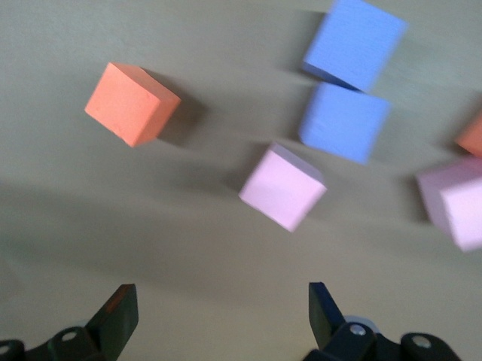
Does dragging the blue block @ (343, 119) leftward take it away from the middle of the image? no
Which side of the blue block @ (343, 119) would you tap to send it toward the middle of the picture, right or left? right
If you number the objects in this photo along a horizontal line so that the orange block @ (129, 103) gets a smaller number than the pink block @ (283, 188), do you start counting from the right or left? left
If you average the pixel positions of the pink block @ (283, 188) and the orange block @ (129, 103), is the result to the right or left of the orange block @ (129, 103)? right
